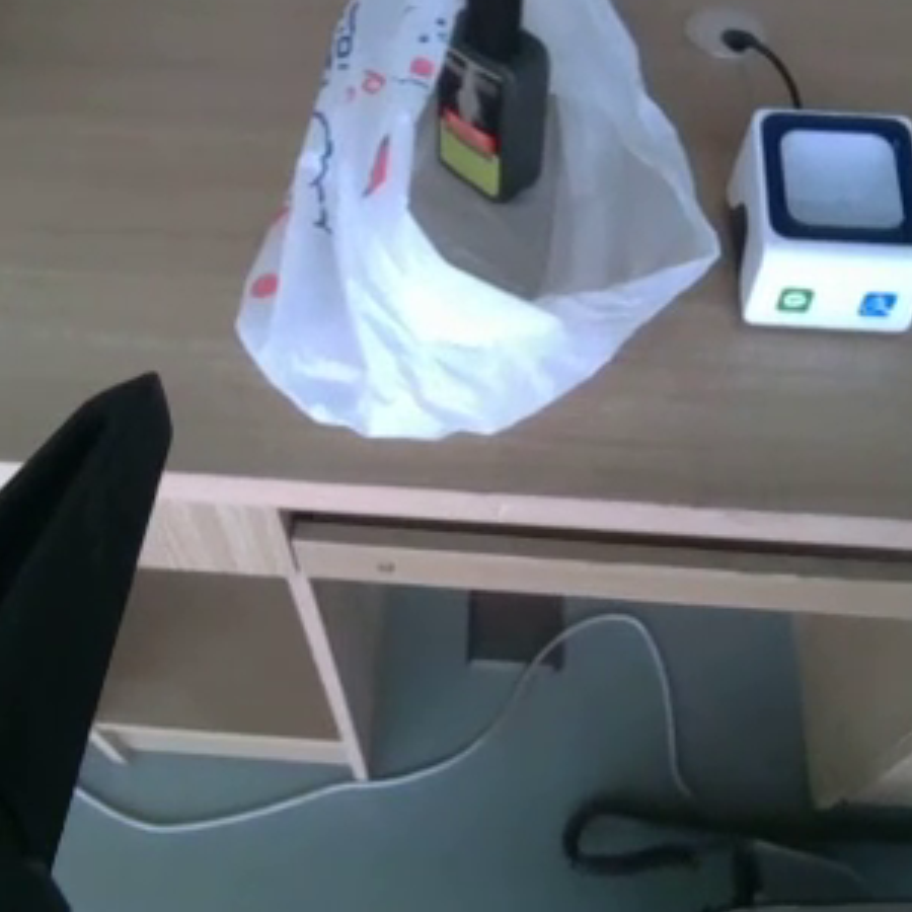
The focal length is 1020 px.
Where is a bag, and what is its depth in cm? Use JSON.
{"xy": [430, 320], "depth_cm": 42.3}
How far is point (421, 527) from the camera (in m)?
0.58
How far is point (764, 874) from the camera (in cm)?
101.9
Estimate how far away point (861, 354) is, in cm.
53.0
